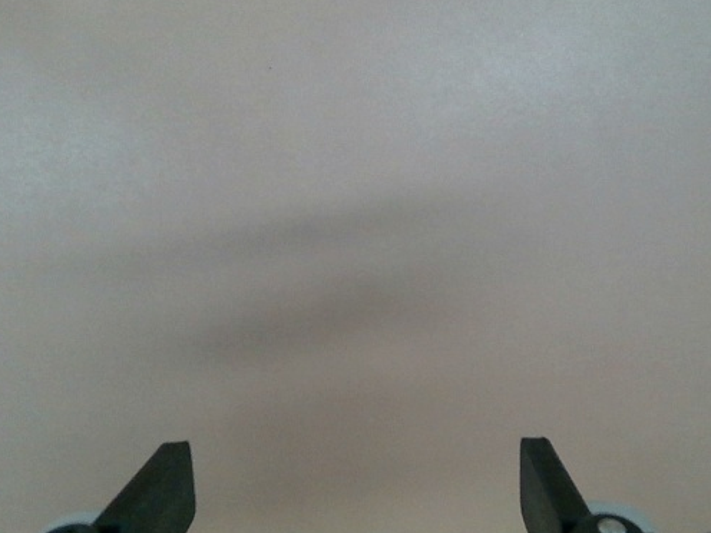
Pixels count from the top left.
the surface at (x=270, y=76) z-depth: 57.4 centimeters.
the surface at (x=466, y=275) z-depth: 59.5 centimeters.
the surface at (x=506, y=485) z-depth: 64.8 centimeters.
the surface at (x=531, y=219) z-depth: 57.1 centimeters.
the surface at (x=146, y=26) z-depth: 57.9 centimeters.
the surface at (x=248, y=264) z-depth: 62.7 centimeters.
